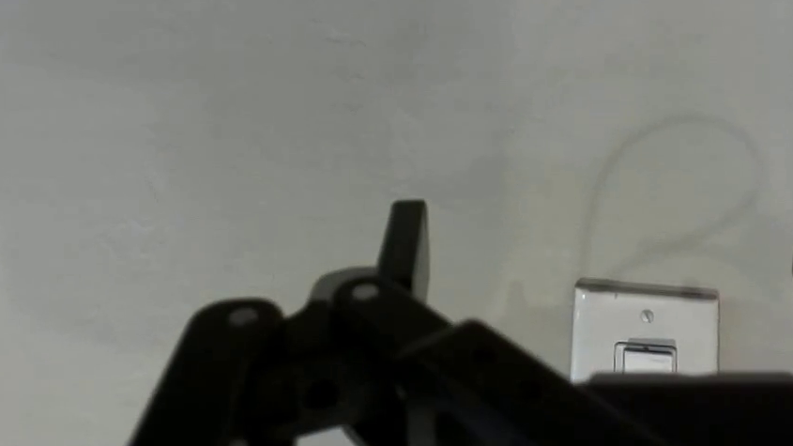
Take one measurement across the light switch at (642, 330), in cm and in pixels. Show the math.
True size ≈ 8.1 cm
Opposite edges: (571, 329), (719, 332)
Size in pixels = √((719 - 571)² + (332 - 329)²) = 148 px
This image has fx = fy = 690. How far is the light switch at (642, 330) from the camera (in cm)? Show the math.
Distance from the camera = focal length × true size / size in pixels = 690 × 8.1 / 148 = 37.8 cm
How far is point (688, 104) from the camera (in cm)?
41.2
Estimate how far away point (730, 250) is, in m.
0.39
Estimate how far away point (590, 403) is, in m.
0.08
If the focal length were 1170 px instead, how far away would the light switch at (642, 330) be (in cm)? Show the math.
Distance from the camera = focal length × true size / size in pixels = 1170 × 8.1 / 148 = 64.0 cm
